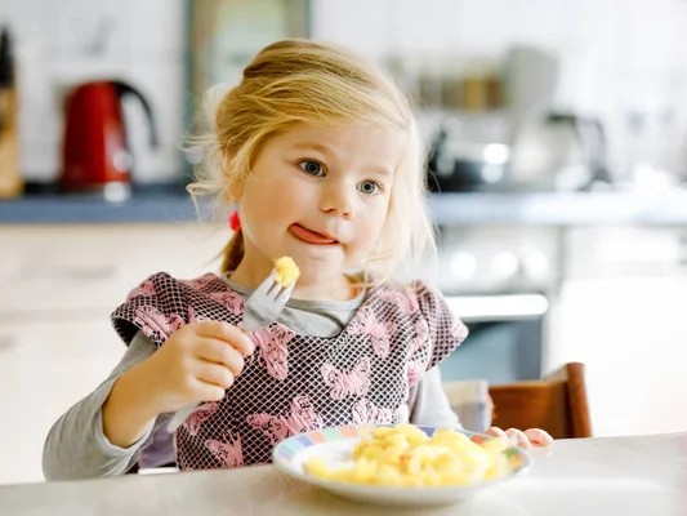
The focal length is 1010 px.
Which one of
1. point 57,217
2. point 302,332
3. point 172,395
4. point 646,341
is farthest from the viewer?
point 646,341

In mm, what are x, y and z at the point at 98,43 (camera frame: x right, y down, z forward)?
(-641, -562, 2647)

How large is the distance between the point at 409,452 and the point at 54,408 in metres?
1.57

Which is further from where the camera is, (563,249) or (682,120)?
(682,120)

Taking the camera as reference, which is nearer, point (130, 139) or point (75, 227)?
point (75, 227)

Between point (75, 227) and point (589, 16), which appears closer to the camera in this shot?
point (75, 227)

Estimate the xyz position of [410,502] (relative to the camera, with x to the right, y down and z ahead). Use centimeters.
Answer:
(4, 16, 66)

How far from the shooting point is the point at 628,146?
119 inches

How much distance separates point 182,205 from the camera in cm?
211

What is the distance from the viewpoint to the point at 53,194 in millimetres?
2352

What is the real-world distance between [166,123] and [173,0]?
12.7 inches

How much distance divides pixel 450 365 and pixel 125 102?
1.08 metres

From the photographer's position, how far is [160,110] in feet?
8.81

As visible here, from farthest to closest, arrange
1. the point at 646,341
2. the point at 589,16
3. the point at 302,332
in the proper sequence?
1. the point at 589,16
2. the point at 646,341
3. the point at 302,332

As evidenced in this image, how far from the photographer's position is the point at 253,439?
1.03m

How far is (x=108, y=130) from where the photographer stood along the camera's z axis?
2361 mm

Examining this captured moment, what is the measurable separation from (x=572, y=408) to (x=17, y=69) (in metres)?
1.90

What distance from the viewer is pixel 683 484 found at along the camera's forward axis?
2.40 feet

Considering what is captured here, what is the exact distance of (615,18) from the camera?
9.90 feet

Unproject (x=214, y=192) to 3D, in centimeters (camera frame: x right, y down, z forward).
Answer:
(-16, -8, 129)

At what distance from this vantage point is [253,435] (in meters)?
1.03

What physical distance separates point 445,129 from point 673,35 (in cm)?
91

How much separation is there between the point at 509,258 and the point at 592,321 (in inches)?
10.3
